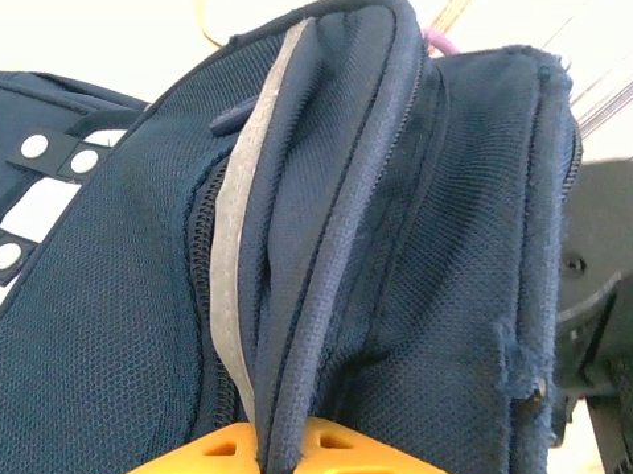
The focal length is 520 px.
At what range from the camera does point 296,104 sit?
10.4 centimetres

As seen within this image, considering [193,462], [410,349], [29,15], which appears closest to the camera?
[193,462]

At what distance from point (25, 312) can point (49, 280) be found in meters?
0.01

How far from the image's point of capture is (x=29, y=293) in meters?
0.13

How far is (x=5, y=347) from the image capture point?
0.13m

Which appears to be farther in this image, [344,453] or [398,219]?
[398,219]

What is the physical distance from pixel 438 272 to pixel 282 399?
43mm

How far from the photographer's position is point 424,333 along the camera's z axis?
96 millimetres

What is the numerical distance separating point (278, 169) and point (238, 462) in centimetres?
5.4

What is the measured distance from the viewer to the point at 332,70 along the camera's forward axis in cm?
10.7

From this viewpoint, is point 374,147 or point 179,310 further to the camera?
point 179,310

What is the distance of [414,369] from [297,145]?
0.155 ft

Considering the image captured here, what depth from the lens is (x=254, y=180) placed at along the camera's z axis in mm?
100

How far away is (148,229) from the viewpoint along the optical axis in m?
0.13

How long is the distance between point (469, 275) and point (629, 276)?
0.07 m

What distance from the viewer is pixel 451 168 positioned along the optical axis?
0.11 metres

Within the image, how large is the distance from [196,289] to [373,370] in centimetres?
4.6

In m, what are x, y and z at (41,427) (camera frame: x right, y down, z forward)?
(-0.066, 0.046, 0.117)

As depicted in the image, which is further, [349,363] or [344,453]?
[349,363]

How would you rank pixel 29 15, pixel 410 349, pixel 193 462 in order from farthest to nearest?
1. pixel 29 15
2. pixel 410 349
3. pixel 193 462

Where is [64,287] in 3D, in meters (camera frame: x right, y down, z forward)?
(-0.066, 0.013, 0.130)

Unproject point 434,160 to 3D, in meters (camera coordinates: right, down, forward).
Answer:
(0.025, -0.016, 0.115)

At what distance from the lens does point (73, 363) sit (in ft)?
0.40
